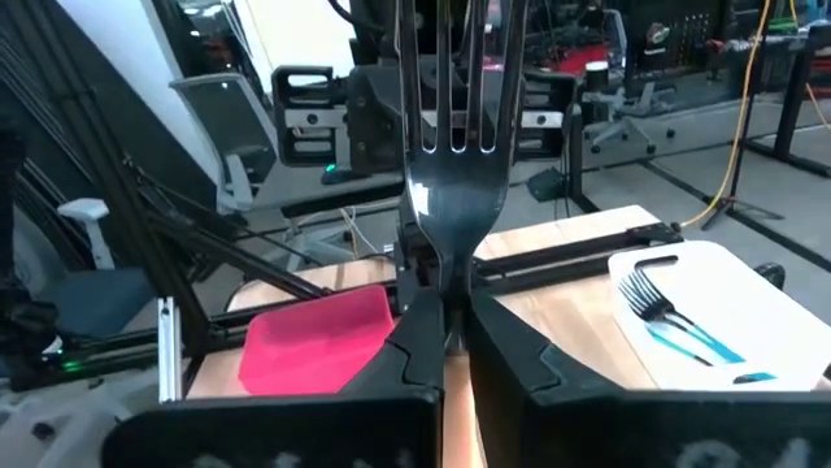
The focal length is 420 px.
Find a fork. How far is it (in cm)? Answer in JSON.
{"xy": [455, 174], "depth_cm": 10.1}
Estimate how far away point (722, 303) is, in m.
0.491
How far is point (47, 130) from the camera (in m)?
2.216
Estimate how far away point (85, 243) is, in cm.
217.1
